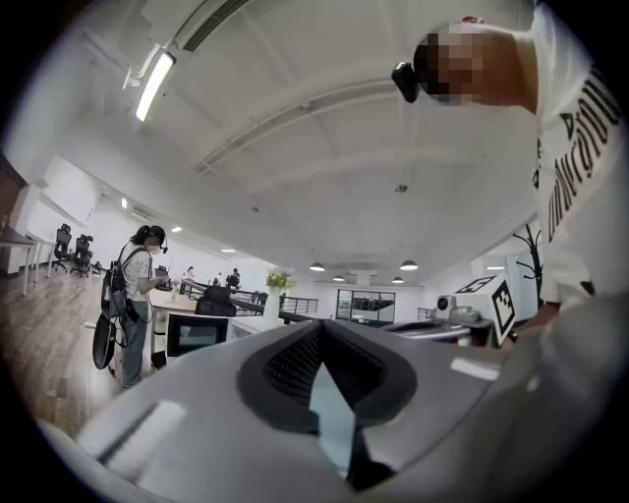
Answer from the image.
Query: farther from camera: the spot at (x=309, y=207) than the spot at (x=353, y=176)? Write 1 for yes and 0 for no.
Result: 1
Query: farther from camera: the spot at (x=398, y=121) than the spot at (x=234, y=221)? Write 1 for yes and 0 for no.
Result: 0
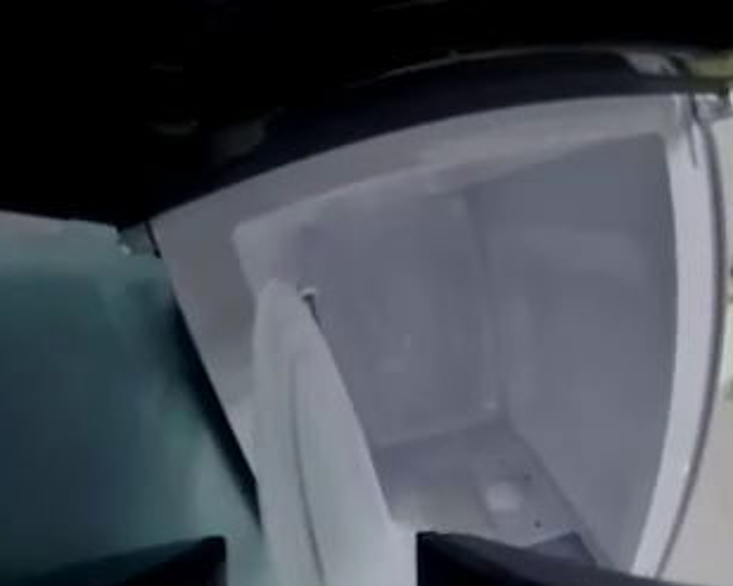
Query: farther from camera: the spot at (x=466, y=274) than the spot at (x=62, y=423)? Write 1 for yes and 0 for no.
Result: 1
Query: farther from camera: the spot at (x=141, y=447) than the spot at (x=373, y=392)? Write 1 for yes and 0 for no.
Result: 0
